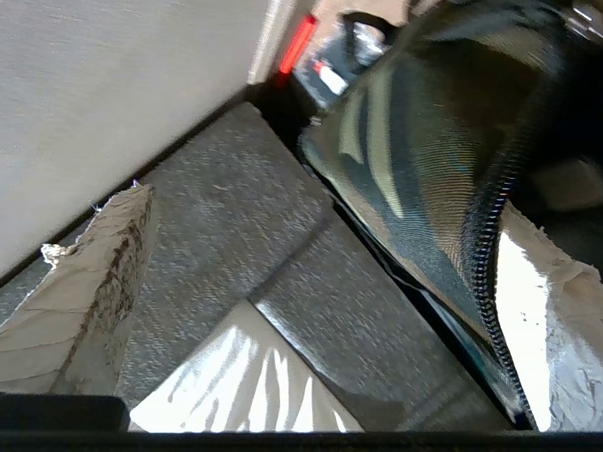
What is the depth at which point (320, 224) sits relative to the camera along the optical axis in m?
0.703

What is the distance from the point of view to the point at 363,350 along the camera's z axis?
0.721 metres

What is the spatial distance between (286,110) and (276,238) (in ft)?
0.754

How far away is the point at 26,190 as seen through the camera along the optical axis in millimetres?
385

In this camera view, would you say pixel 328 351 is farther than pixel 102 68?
Yes

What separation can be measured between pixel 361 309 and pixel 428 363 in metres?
0.164

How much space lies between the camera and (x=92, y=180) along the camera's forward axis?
50.7 cm

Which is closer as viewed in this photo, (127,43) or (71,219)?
(127,43)

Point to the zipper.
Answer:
(492, 250)

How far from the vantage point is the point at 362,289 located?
722 millimetres

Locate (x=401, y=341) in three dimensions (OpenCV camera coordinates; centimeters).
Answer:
(17.5, 20.5, 73.8)

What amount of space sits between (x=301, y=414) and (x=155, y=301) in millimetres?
316

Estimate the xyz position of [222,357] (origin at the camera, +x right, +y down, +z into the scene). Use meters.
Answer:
(-0.134, 0.219, 0.672)

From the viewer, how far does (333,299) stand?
0.709m

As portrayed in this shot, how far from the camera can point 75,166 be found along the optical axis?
428 millimetres

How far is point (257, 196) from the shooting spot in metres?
0.644

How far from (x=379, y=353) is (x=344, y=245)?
202mm
